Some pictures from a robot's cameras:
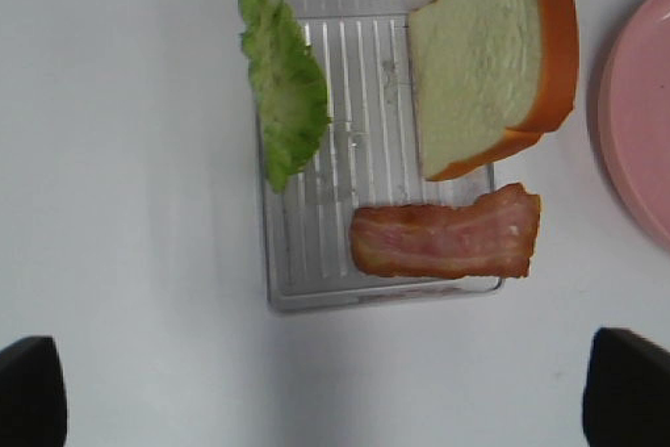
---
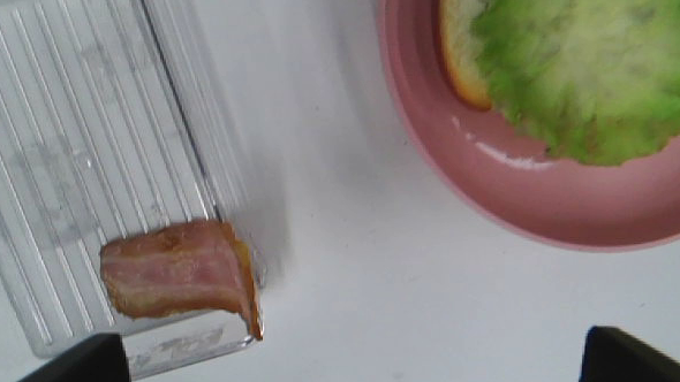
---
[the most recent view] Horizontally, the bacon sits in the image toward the left.
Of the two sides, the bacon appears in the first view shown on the right.
